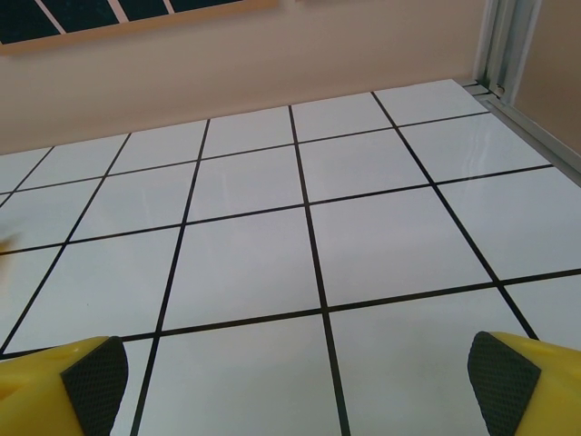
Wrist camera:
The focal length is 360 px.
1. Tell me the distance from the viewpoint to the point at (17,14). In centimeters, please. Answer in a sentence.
The range from the camera to the point at (17,14) is 39.0 cm.
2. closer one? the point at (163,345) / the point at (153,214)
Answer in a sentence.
Of the point at (163,345) and the point at (153,214), the one in front from the camera's view is the point at (163,345).
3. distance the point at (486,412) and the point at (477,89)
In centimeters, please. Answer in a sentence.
The estimated distance from the point at (477,89) to the point at (486,412) is 44.3 cm.
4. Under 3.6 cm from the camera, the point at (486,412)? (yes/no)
no
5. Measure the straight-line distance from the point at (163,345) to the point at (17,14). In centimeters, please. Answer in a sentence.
Between the point at (163,345) and the point at (17,14), the distance is 41.7 cm.
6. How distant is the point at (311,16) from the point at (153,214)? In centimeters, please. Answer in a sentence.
The point at (311,16) lies at a distance from the point at (153,214) of about 29.1 cm.
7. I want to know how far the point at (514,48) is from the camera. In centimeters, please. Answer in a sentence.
From the lens, the point at (514,48) is about 41.8 cm away.
